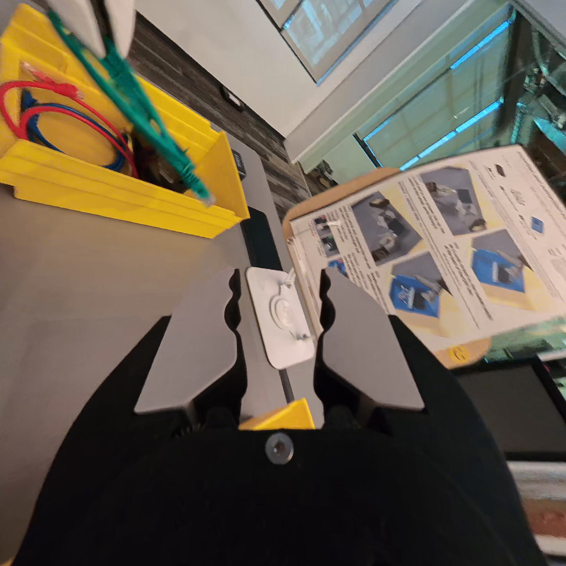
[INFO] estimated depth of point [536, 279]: 34 centimeters
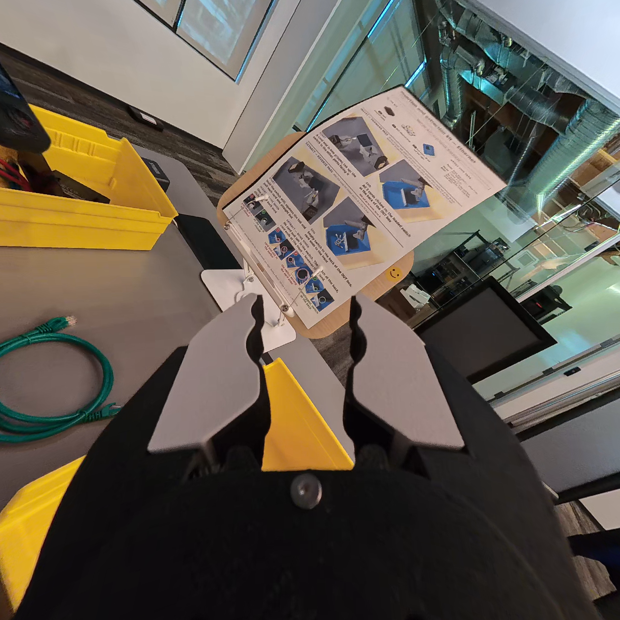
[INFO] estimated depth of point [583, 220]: 365 centimeters
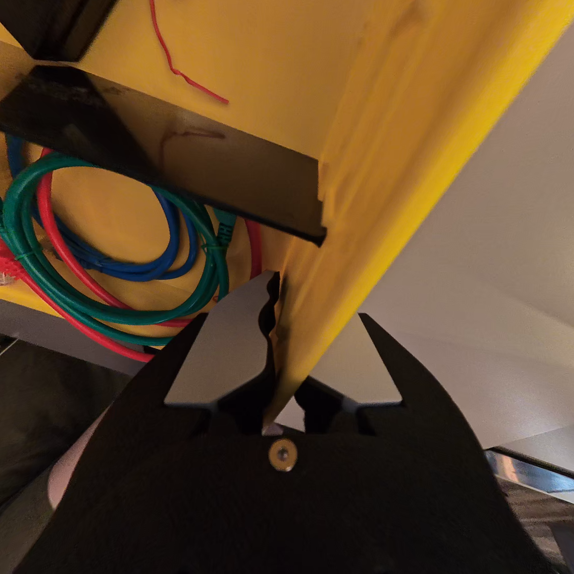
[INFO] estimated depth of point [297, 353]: 7 centimeters
